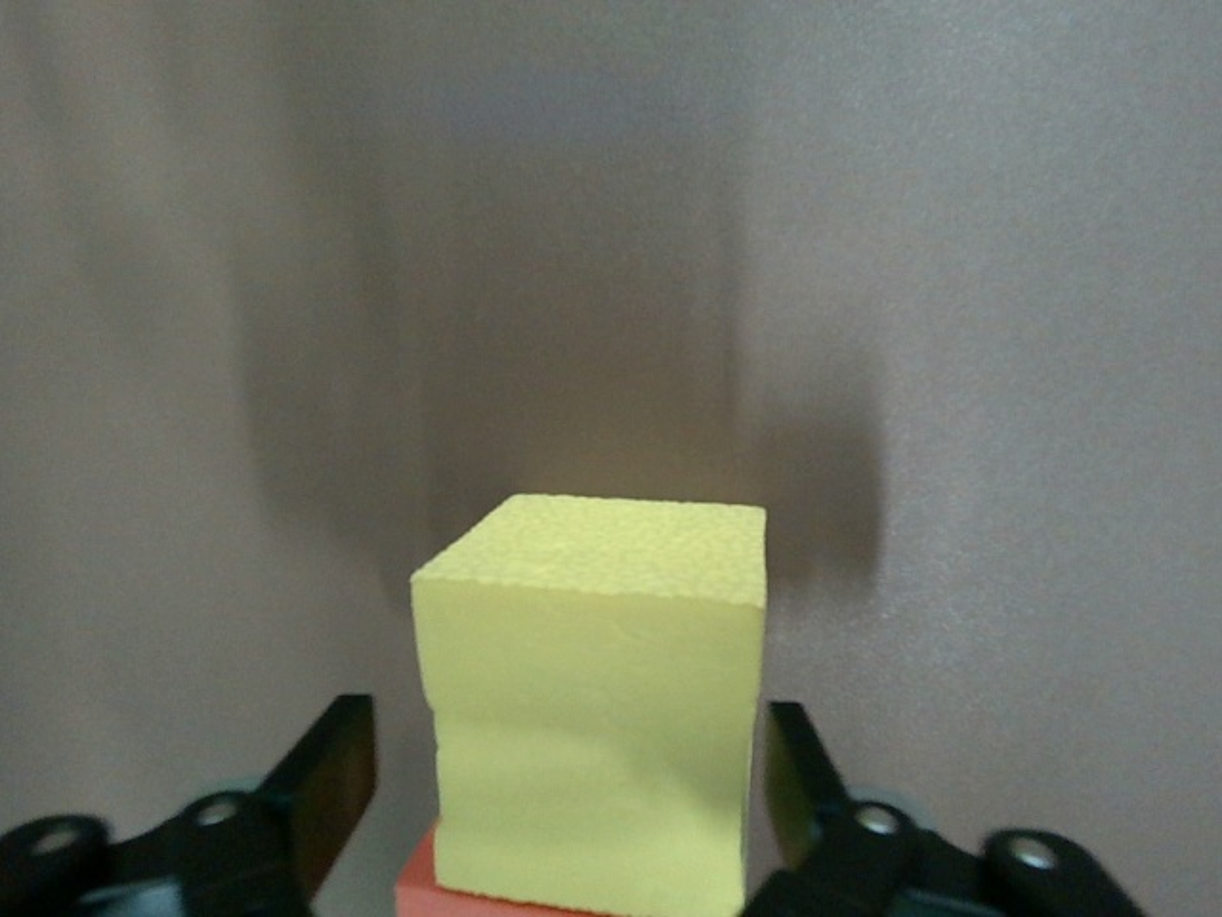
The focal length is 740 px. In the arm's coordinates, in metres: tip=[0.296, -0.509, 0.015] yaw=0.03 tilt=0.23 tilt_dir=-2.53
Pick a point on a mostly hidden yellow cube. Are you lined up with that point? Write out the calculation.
Mostly hidden yellow cube: at (592, 709)
Spot straight below the gripper: (570, 746)
Offset right in the picture ≈ 0.014 m
Offset up in the picture ≈ 0.031 m
Picture right, in the arm's axes = (cos(yaw), sin(yaw)) = (cos(0.03), sin(0.03)) = (1.000, 0.030)
Picture up, in the arm's axes = (-sin(yaw), cos(yaw)) = (-0.030, 1.000)
Move = offset right × picture right + offset up × picture up = 0.014 × (1.000, 0.030) + 0.031 × (-0.030, 1.000) = (0.013, 0.031) m
Target = tip + move = (0.296, -0.509) + (0.013, 0.031) = (0.309, -0.478) m
Length of the move = √(0.013² + 0.031²) = 0.034 m
Lined up (within 0.02 m)? 0.034 ≥ 0.02, so no
